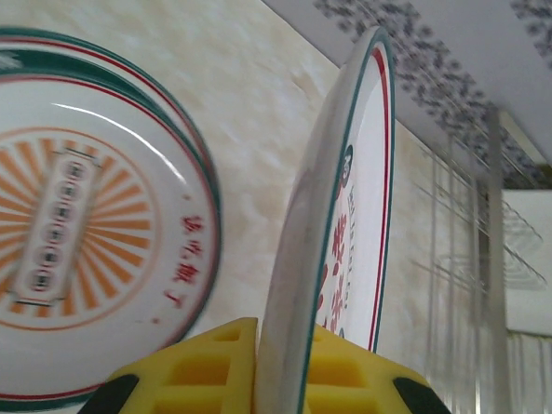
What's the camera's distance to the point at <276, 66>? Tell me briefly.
Maybe 36.7 centimeters.

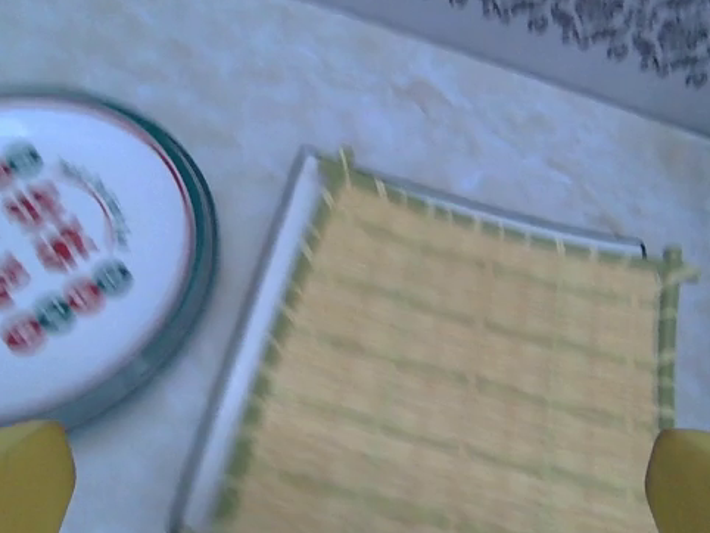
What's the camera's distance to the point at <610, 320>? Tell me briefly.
Maybe 32.2 centimeters.

